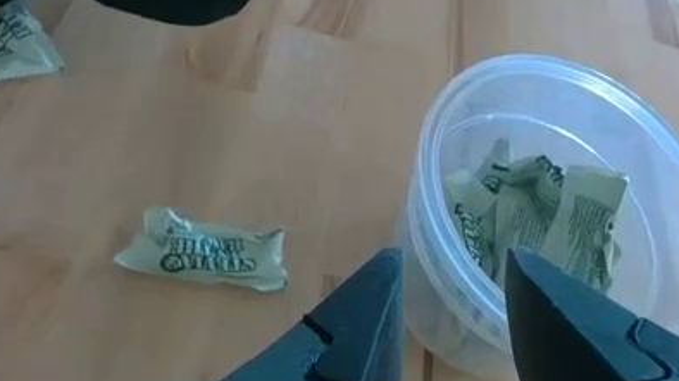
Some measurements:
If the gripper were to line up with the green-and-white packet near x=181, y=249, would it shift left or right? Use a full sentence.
From the hand's current position, the green-and-white packet near x=181, y=249 is to the left.
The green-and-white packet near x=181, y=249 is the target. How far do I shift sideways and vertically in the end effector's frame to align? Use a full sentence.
In the end effector's frame, pointing the fingers straight at the green-and-white packet near x=181, y=249 calls for a shift of 94mm to the left and 36mm down.
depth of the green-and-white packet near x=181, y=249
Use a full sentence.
The green-and-white packet near x=181, y=249 is at a depth of 201mm.
